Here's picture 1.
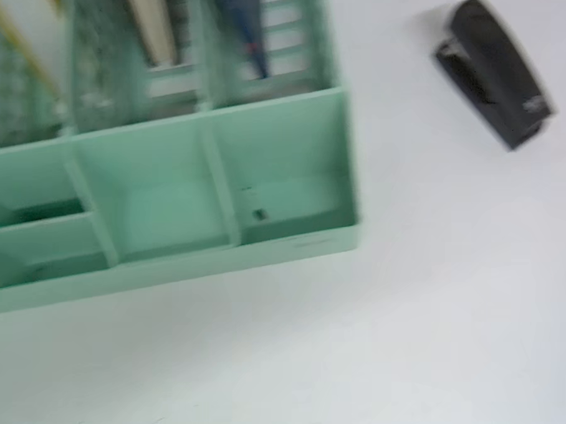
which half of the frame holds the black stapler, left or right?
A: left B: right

B

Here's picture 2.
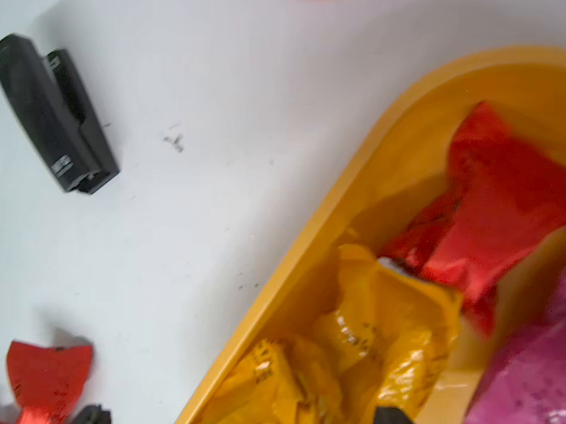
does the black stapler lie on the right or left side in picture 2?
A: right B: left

B

